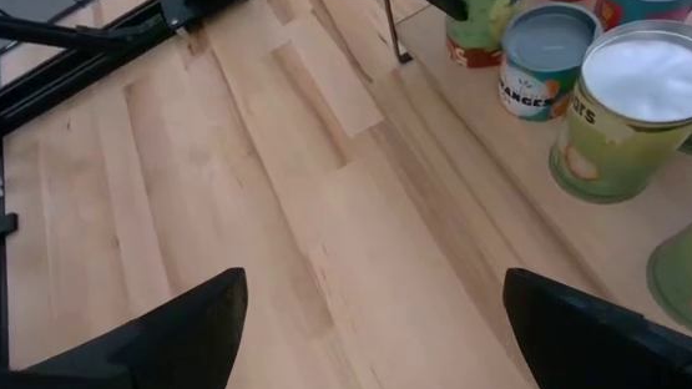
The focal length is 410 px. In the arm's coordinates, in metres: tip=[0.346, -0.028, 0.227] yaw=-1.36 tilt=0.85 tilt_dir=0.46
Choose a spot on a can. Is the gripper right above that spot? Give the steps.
Can: at (658, 65)
Where the gripper would land: (444, 370)
Gap right in the picture ~ 0.138 m
Gap up in the picture ~ 0.136 m
Picture right, in the arm's axes = (cos(yaw), sin(yaw)) = (cos(-1.36), sin(-1.36)) = (0.209, -0.978)
Picture up, in the arm's axes = (-sin(yaw), cos(yaw)) = (0.978, 0.209)
Move = gap right * picture right + gap up * picture up = 0.138 * (0.209, -0.978) + 0.136 * (0.978, 0.209) = (0.162, -0.107) m
Target = tip + move = (0.346, -0.028) + (0.162, -0.107) = (0.508, -0.135) m
Distance to move = sqrt(0.162**2 + (-0.107)**2) = 0.194 m
Lined up (within 0.02 m)? 0.194 >= 0.02, so no
